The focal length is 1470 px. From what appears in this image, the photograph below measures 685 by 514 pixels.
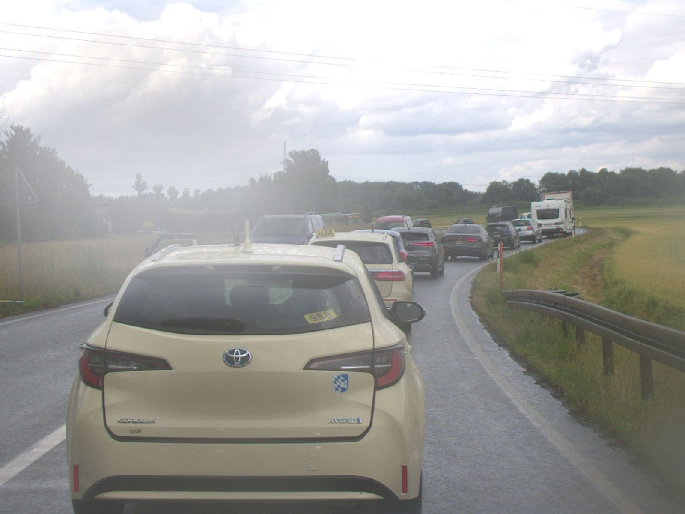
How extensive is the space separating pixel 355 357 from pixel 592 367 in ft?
30.5

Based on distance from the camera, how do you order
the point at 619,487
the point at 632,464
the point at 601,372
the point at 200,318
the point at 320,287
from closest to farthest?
the point at 320,287 < the point at 200,318 < the point at 619,487 < the point at 632,464 < the point at 601,372

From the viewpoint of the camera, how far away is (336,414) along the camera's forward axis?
21.1ft

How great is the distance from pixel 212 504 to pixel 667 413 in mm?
6266

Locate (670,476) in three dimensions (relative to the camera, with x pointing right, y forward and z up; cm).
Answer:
(203, 914, -135)

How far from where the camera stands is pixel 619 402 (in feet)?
41.5

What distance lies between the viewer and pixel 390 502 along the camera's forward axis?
255 inches

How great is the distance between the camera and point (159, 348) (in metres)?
6.47

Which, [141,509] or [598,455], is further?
[598,455]

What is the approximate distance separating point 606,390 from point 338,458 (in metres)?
7.17

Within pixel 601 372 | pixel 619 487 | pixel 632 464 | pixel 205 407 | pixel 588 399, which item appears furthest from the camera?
pixel 601 372

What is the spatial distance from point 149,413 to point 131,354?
0.28 metres

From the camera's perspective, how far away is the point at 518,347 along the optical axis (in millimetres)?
19167

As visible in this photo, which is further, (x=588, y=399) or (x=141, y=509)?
(x=588, y=399)

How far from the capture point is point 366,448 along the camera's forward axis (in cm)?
641

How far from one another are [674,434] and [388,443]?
4455 mm

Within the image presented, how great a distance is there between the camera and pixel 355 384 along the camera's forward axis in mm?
6428

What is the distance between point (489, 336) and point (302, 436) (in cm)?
1472

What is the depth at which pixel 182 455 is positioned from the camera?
20.9 feet

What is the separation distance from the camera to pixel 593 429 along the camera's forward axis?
454 inches

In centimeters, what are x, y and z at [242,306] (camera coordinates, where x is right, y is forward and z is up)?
(-50, 730, -25)

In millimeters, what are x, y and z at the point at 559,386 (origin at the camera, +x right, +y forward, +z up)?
(2128, 14415, -1256)

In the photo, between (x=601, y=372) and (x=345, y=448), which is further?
(x=601, y=372)
